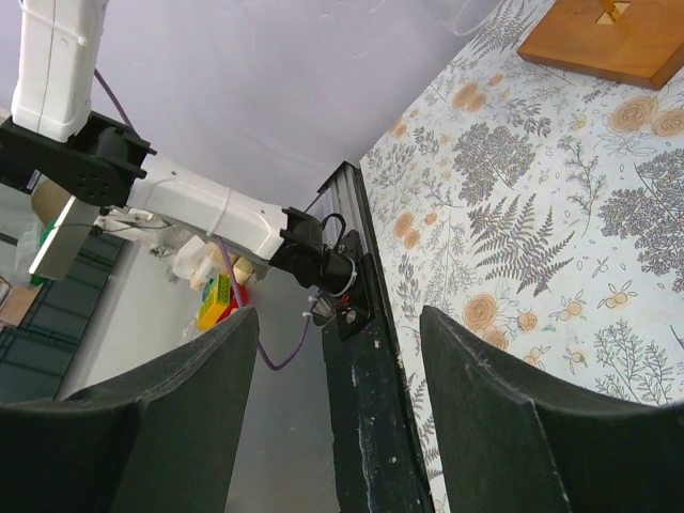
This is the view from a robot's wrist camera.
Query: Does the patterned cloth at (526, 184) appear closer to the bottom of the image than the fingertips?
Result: no
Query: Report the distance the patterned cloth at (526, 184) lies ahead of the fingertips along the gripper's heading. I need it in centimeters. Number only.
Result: 28.3
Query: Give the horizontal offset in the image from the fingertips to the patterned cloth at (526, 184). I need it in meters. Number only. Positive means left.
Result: -0.204
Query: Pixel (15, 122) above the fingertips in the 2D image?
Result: yes
